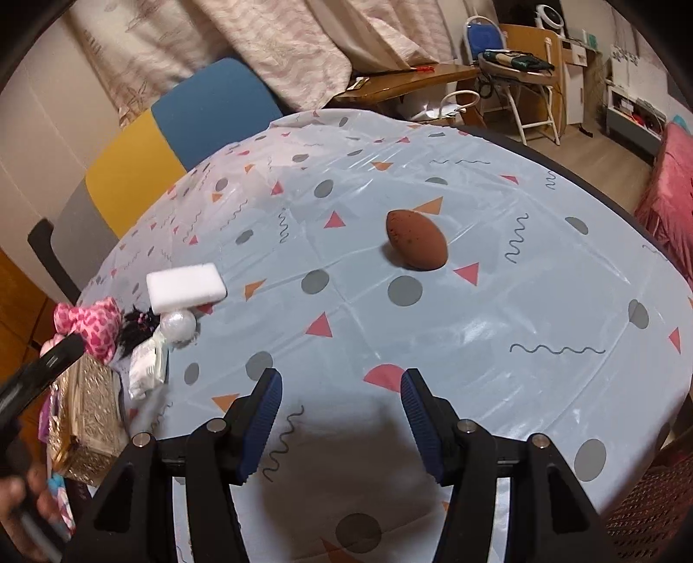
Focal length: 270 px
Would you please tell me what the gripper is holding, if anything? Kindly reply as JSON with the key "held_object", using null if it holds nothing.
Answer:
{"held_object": null}
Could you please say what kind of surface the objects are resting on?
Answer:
They are resting on a light grey-blue cover printed with dots, triangles and squiggles.
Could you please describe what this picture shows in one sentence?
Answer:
A black two-fingered gripper is over a bed-like surface with a patterned light cover, where a brown egg-shaped object sits apart from a group of items on the left, including a white block and a pearly ball.
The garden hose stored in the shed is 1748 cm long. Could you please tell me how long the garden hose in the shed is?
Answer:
The garden hose is 1748 cm long.
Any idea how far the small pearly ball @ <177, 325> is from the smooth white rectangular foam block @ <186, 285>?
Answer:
5.0 centimeters.
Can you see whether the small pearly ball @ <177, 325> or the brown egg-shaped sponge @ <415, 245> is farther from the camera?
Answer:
The small pearly ball.
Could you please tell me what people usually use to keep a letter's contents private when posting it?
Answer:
A sealed envelope
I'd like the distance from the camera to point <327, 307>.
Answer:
24.9 centimeters.
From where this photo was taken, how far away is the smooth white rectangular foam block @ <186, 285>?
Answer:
28.2 centimeters.
